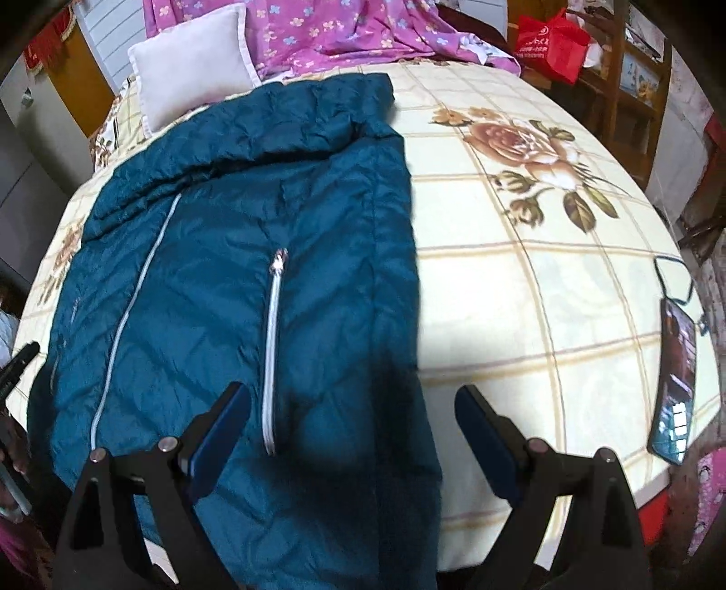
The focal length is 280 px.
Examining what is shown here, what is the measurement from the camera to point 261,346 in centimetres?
17.8

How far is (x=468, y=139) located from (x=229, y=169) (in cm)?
29.5

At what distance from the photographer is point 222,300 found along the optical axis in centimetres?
19.2

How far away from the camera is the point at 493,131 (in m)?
0.287

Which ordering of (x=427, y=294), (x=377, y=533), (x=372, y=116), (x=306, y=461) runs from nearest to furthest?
(x=377, y=533) < (x=306, y=461) < (x=427, y=294) < (x=372, y=116)

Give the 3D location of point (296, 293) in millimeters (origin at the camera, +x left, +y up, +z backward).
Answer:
(37, 11, -188)

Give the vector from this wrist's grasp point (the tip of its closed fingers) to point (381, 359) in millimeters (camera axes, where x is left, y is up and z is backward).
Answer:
(-16, 10, -18)

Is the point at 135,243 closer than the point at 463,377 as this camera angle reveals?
No

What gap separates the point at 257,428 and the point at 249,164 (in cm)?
26.5

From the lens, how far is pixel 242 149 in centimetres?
25.2

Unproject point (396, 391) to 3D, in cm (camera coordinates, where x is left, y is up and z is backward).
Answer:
(-2.4, -4.2, -13.8)

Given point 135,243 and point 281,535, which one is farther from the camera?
point 135,243

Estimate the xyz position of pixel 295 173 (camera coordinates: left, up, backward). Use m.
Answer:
(0.055, 0.137, -0.251)

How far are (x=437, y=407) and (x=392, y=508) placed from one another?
69 mm

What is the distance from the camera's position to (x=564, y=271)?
18.2 cm

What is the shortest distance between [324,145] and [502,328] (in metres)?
0.234

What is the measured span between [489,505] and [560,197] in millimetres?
298

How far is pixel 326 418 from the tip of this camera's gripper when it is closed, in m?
0.029

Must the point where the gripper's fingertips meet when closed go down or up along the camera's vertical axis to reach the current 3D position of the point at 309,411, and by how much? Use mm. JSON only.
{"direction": "down", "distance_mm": 21}

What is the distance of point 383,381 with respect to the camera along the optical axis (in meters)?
0.142

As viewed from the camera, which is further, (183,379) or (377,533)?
(183,379)

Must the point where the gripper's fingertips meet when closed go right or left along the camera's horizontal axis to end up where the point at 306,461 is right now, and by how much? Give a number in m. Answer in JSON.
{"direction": "left", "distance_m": 0.025}

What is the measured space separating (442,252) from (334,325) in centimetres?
10.9

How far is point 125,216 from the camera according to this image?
0.976 feet

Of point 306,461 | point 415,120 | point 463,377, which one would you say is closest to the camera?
point 306,461

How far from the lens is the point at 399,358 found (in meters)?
0.146

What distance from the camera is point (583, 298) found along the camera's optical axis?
0.169 meters
